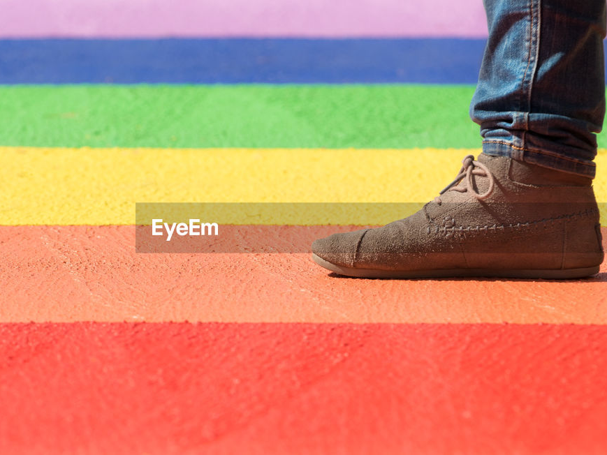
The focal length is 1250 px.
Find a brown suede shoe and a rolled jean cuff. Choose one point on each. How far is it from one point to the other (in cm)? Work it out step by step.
Brown suede shoe: at (482, 229), depth ≈ 123.6 cm
Rolled jean cuff: at (540, 158), depth ≈ 120.9 cm
Difference in the image plane ≈ 8.6 cm
Depth difference = 123.6 - 120.9 = 2.7 cm
Total distance = √(difference in the image plane² + depth difference²) = √(8.6² + 2.7²) = 9.0 cm
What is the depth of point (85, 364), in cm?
105.1
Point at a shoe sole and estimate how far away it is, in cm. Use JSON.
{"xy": [460, 272], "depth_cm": 126.2}
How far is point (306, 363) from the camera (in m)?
1.050
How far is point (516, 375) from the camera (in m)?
1.020
